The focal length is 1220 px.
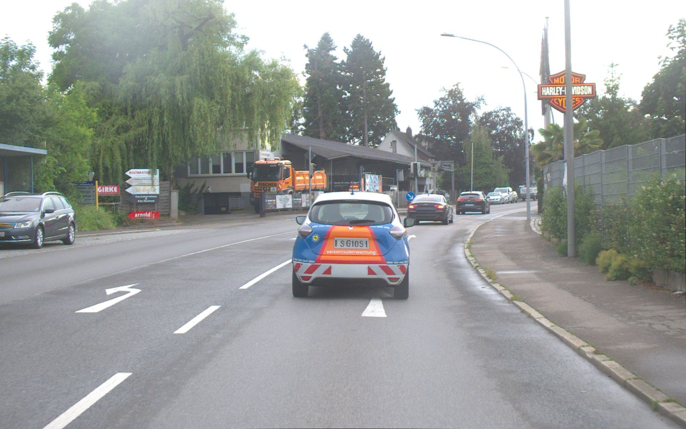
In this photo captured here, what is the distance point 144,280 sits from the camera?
67.3ft

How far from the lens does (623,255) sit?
20.6 m

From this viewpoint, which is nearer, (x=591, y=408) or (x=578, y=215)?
(x=591, y=408)

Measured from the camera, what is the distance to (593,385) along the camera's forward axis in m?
9.80

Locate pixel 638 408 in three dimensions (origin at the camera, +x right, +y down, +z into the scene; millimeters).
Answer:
(2161, 1430, 8892)

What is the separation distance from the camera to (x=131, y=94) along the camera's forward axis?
69.0 meters

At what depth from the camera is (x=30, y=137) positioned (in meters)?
39.5

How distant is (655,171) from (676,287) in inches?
104

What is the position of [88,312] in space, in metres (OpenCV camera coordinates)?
(-3.14, 1.27, 15.25)

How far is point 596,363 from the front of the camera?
430 inches

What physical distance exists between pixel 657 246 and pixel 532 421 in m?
10.7

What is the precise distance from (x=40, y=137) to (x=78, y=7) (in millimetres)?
37552

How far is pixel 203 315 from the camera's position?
48.4 ft

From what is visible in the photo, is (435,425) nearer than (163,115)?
Yes

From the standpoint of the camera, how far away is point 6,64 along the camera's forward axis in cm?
4134

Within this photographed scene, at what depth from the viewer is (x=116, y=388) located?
9.37 metres

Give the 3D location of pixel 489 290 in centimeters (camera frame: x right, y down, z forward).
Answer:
(232, 125, 1907)

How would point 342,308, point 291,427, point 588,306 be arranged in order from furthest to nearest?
1. point 342,308
2. point 588,306
3. point 291,427

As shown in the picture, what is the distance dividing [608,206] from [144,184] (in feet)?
154

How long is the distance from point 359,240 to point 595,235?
10636 millimetres

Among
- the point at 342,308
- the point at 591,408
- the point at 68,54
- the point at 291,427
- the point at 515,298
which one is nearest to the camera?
the point at 291,427

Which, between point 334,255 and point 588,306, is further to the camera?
point 334,255

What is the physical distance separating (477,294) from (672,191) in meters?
3.19
